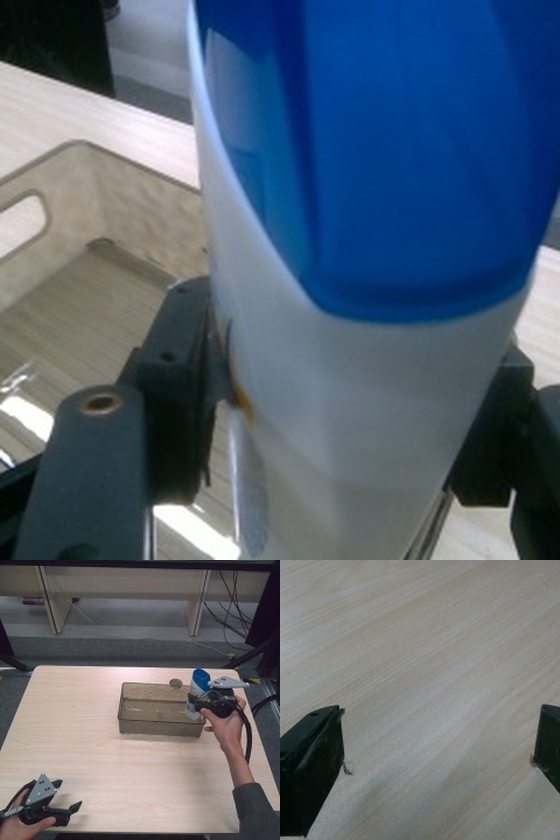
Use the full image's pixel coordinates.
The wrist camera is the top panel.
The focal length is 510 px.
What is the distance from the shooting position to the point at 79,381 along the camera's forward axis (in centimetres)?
27.4

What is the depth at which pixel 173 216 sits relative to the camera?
0.302 m

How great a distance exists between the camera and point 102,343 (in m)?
0.292

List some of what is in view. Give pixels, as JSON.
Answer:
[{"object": "bottle", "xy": [353, 292]}]

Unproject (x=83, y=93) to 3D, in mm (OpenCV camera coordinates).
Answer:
(-197, -187, 506)

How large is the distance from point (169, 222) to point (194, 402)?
248mm

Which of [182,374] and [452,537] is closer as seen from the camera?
[182,374]

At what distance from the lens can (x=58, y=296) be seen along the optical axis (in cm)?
31.4

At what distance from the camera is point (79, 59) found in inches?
52.18

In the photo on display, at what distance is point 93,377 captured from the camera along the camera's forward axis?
27.6 cm

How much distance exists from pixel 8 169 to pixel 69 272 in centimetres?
14.6

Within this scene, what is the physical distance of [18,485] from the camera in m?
0.063

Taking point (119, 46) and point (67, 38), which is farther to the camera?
point (119, 46)

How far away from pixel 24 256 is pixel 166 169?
15.5 cm

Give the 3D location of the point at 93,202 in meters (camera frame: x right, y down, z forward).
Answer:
(-0.121, -0.050, 0.327)

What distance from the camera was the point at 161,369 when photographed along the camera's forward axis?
7.2 cm

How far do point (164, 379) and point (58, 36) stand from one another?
1438 millimetres

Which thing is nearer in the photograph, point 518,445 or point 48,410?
point 518,445
